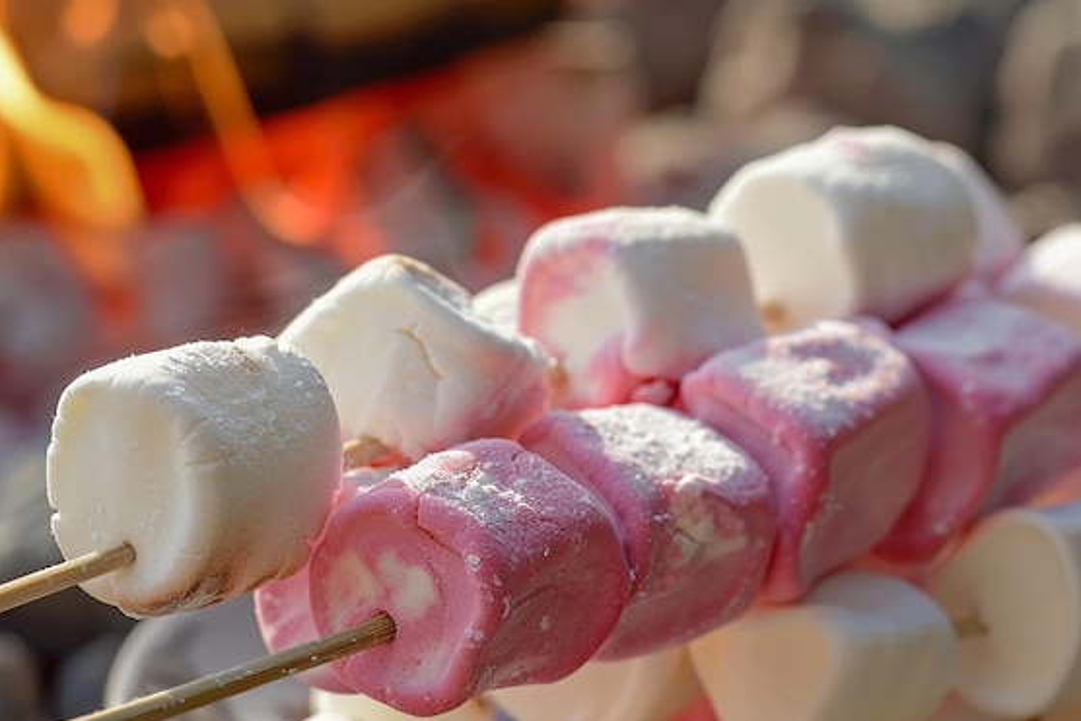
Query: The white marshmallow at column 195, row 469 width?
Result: ~0.9 inches
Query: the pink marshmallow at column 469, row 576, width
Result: ~0.9 inches
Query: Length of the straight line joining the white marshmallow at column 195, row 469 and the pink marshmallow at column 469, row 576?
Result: ~1.1 inches
